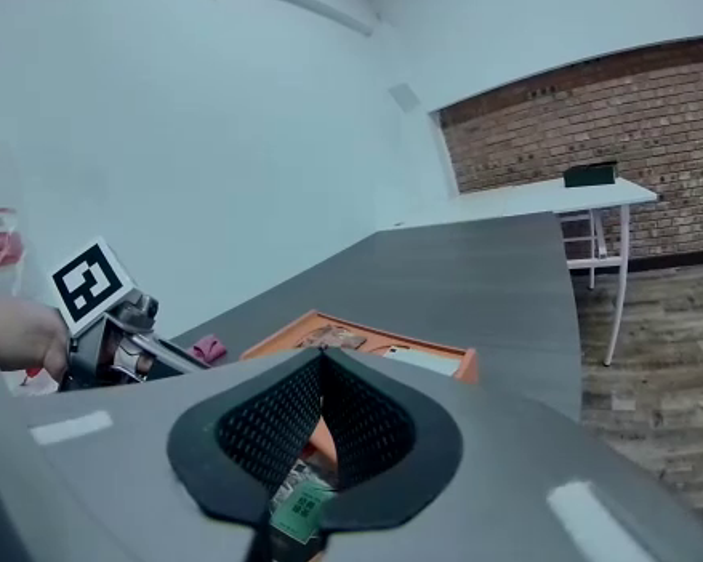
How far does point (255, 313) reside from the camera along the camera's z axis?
0.620m

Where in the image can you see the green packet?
(295, 508)

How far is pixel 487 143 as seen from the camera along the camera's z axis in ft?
4.649

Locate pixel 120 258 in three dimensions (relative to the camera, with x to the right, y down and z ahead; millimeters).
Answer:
(-580, -32, 457)

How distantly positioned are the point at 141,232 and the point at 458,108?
1968mm

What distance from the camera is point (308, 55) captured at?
32.87 inches

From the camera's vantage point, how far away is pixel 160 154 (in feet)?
1.617

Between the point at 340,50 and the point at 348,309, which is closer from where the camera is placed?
the point at 348,309

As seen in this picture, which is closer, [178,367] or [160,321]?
[178,367]

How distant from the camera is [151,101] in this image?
435mm

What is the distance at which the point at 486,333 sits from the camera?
1.117 feet

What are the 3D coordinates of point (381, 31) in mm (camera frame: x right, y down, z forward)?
(278, -1778, 1193)

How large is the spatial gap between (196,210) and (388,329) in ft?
1.991

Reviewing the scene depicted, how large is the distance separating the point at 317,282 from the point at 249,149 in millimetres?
508

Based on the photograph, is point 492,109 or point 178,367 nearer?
point 178,367

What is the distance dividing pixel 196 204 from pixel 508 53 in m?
1.854

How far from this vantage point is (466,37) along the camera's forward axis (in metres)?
1.004

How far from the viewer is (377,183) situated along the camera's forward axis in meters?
1.219
